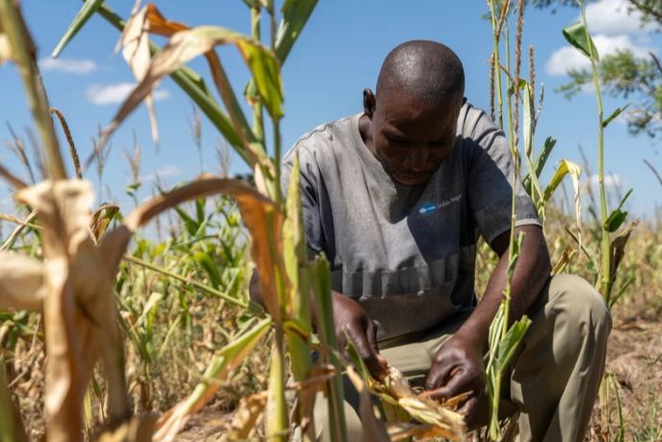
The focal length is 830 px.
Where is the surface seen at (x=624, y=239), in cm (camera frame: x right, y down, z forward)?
(78, 5, 217)

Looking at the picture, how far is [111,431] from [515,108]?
1.00 m

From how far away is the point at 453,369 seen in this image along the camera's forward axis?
181cm

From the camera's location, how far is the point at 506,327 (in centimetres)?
170

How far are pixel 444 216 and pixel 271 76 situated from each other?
1.21 meters

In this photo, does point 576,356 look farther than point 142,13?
Yes

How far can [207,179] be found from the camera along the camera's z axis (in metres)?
1.11

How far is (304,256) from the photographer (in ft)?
4.07

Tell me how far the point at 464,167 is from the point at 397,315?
17.9 inches

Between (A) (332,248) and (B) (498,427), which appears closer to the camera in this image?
(B) (498,427)

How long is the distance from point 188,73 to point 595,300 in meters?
1.19

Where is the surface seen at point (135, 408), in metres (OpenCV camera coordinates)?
(-0.71, 0.68, 2.99)

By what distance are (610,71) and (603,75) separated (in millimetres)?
76

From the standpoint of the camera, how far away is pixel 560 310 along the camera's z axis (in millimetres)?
1995

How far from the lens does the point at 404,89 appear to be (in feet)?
6.59

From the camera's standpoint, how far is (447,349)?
1828 mm

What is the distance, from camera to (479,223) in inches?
87.1

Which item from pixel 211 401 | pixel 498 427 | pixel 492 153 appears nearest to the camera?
pixel 498 427

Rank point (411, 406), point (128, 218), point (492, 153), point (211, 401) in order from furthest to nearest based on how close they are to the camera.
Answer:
point (211, 401) → point (492, 153) → point (411, 406) → point (128, 218)

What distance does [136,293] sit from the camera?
3820mm

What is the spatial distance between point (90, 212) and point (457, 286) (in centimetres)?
161

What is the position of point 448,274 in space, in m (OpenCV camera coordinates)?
(0.33, 0.15, 2.32)

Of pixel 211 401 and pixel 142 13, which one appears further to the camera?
pixel 211 401
